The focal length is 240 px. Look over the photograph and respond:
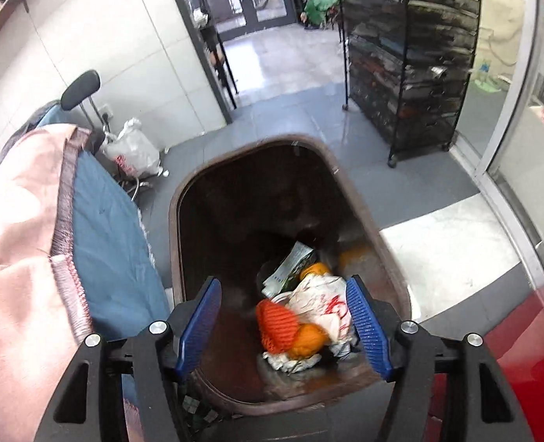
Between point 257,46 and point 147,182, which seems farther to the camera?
point 257,46

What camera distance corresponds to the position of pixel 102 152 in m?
0.98

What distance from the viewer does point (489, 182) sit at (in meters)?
0.65

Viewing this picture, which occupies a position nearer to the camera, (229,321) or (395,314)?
(395,314)

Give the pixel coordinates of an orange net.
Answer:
[276,324]

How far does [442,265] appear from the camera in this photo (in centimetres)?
62.9

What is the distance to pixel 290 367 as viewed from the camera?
1.101 ft

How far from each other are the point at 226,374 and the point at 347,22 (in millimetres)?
1210

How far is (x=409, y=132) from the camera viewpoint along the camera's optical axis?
30.15 inches

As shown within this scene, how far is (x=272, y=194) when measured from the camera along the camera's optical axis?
0.38 meters

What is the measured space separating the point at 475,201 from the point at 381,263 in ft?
2.88

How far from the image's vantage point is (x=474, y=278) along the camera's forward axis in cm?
57.0

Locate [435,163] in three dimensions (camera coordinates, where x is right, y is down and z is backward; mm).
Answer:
(693, -249, -835)

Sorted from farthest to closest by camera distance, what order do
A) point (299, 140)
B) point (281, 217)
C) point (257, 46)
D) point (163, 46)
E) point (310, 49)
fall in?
point (257, 46) > point (310, 49) > point (163, 46) > point (281, 217) > point (299, 140)

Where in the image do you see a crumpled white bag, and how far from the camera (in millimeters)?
(323, 304), 377 millimeters

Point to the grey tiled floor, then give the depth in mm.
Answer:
(284, 69), 1917 mm

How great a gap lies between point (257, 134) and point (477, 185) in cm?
107.9

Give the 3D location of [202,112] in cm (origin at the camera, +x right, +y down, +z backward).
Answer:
(-39.1, -59.6, -119.9)

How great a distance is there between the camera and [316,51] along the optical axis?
2.09 meters

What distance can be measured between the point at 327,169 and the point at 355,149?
2.632 feet
